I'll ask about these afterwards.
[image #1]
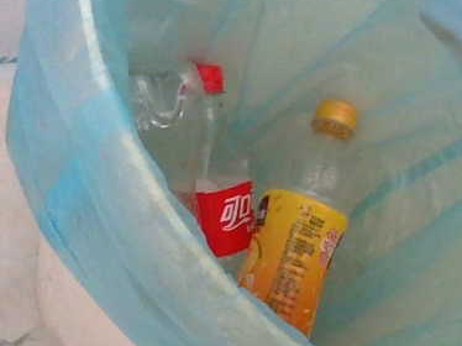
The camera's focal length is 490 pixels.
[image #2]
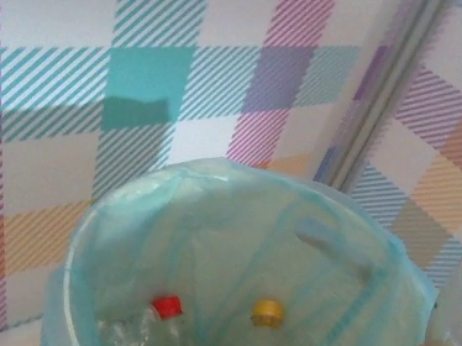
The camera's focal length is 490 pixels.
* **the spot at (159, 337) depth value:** 16.9 inches
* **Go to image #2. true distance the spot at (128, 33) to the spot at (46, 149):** 5.1 inches
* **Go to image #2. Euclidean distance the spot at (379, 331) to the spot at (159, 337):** 7.6 inches
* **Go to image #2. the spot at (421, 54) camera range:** 26.5 inches
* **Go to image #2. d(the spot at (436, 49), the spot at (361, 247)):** 15.3 inches
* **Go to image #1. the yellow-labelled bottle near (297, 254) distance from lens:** 11.8 inches
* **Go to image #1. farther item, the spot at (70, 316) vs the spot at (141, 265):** The spot at (70, 316)
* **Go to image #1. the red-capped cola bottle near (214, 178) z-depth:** 12.8 inches
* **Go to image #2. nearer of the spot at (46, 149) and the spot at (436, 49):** The spot at (46, 149)
